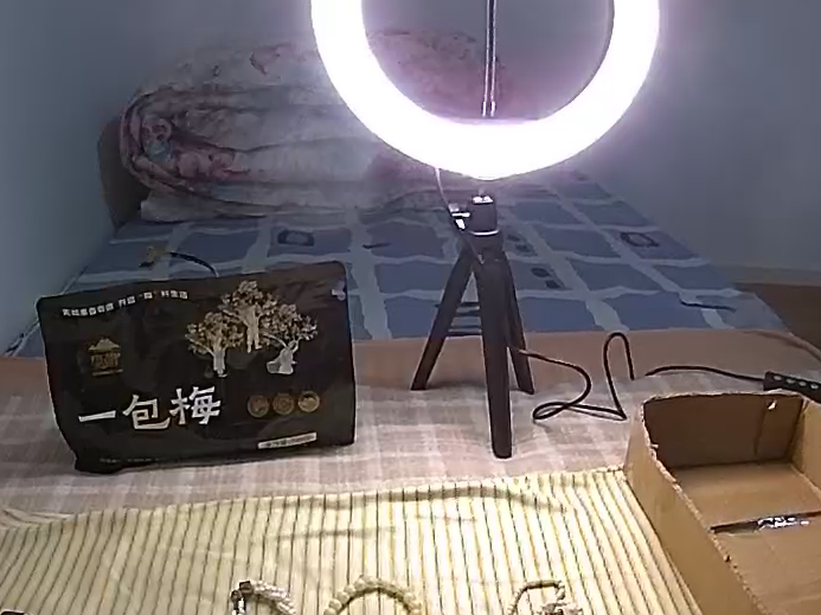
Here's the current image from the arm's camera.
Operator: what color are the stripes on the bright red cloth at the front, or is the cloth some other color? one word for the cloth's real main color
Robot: yellow
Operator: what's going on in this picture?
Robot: a lit ring light on a stand sits with a printed bag, an open box and some beaded strands on cloth-covered surfaces, with a bed and rolled-up bedding behind.
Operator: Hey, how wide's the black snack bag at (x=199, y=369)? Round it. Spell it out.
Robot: fourteen centimetres
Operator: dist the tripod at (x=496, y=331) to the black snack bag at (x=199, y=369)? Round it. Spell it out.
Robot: twenty-three centimetres
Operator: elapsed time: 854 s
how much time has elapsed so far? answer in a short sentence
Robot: 854 seconds have elapsed.
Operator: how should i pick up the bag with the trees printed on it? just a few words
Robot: grip it gently by the top edge
